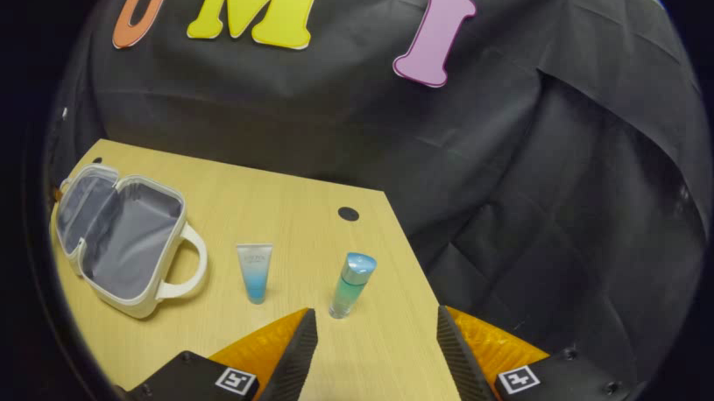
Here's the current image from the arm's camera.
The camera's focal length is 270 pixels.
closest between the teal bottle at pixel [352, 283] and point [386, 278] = The teal bottle at pixel [352, 283]
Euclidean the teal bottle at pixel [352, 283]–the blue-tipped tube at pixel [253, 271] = 6 in
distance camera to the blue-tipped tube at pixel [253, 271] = 13 in
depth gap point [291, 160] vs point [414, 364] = 14 in
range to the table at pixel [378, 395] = 11 in
